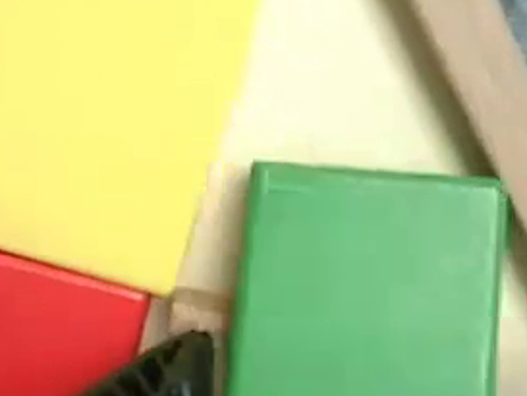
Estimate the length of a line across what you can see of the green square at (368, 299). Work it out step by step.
Actual span ≈ 3.6 cm
Endpoints: (237, 290), (497, 309)
Span in pixels = √((497 − 237)² + (309 − 290)²) = 261 px
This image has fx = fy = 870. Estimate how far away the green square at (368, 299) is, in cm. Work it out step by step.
Distance = focal length × actual span / span in pixels = 870 × 3.6 / 261 = 12.0 cm
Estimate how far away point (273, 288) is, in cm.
12.2
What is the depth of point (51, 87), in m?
0.12
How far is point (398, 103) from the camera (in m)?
0.13
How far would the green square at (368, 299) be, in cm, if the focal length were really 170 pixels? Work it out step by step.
Distance = focal length × actual span / span in pixels = 170 × 3.6 / 261 = 2.3 cm
